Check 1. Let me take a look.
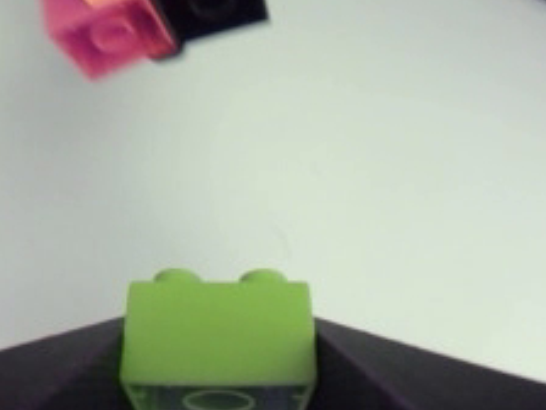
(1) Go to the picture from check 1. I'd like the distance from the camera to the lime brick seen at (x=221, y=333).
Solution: About 9.1 centimeters.
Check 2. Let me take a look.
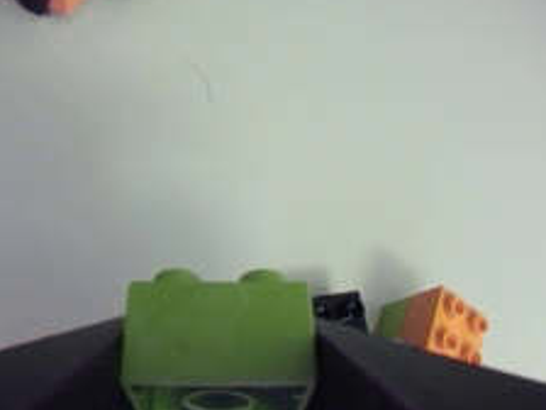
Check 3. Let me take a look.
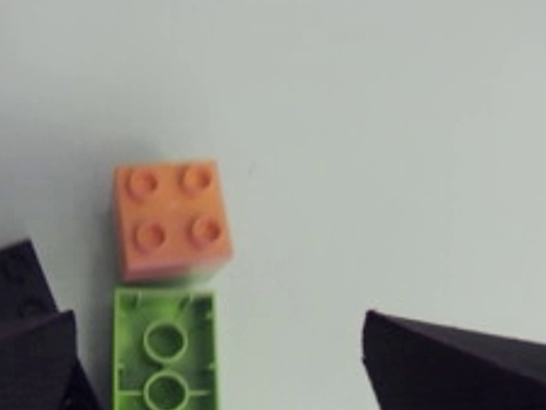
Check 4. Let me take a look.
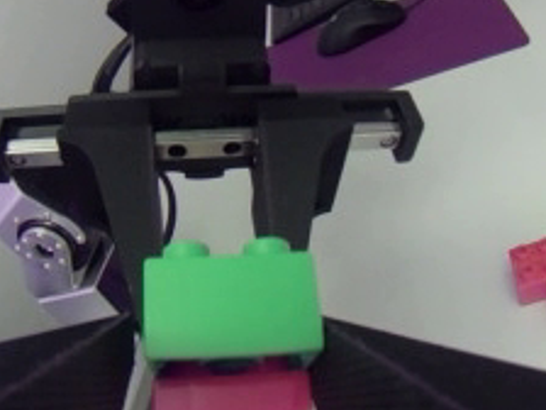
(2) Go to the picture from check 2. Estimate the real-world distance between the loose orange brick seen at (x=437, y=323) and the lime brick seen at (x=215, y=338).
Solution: About 14.5 centimeters.
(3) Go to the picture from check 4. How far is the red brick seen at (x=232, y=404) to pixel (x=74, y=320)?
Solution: About 30.6 centimeters.
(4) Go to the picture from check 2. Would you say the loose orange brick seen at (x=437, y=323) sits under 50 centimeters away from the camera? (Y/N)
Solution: Y.
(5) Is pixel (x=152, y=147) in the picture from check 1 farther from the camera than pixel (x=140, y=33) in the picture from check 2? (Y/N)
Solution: Y.
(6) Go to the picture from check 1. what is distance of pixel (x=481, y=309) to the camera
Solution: About 34.4 centimeters.
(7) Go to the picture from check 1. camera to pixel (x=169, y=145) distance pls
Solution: About 32.3 centimeters.
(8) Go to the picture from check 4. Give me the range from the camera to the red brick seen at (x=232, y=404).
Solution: About 10.3 centimeters.
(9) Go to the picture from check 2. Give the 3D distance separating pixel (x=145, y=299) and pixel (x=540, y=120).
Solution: About 39.8 centimeters.
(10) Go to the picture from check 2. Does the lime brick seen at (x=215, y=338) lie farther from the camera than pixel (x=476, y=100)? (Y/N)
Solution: N.
